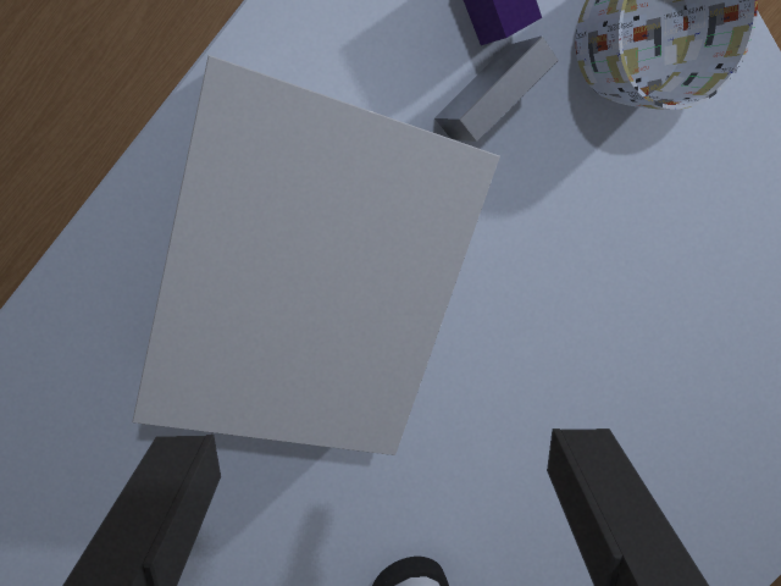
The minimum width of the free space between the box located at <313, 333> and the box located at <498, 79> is 0.2 inches.
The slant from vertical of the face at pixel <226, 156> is 90°.
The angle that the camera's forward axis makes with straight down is 23°.
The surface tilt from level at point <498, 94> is 0°.
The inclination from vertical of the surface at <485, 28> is 0°.
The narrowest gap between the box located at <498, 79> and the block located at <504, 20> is 0.4 inches.
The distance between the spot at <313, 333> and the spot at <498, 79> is 9.2 inches.
